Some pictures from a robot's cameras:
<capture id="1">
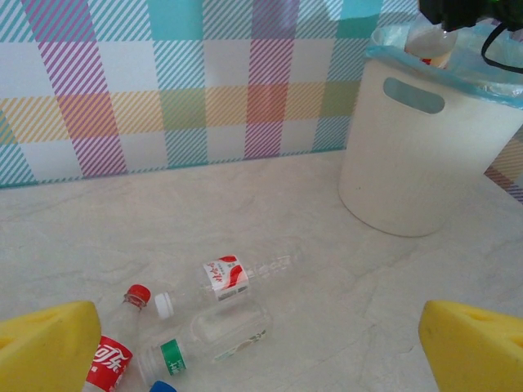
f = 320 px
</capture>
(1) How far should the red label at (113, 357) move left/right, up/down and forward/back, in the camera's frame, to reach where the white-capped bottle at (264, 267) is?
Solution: right: 0.168 metres, up: 0.072 metres, forward: 0.123 metres
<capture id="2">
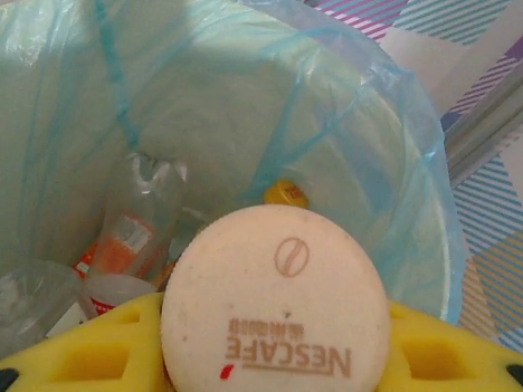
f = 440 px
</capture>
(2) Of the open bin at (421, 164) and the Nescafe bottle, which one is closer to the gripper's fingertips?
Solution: the Nescafe bottle
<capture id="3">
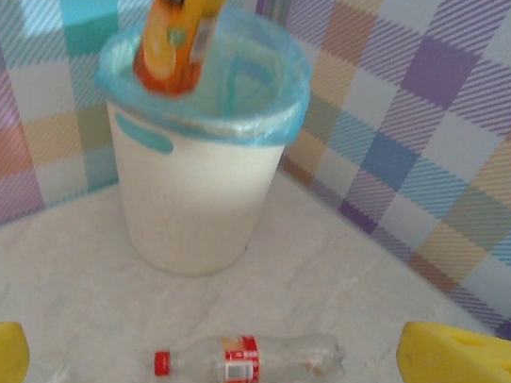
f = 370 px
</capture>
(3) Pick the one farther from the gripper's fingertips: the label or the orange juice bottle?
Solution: the label
